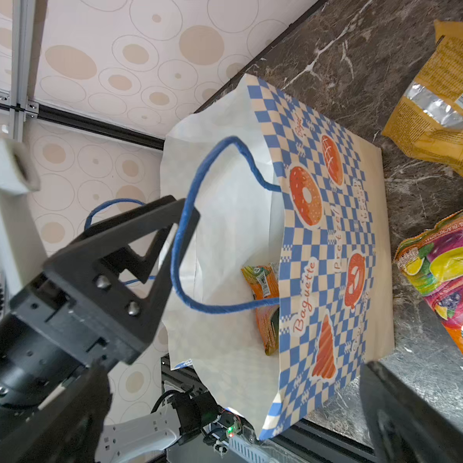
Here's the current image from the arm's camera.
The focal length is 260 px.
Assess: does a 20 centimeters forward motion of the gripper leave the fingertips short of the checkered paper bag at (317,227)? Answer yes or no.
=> No.
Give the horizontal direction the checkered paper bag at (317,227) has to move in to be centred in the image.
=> Left.
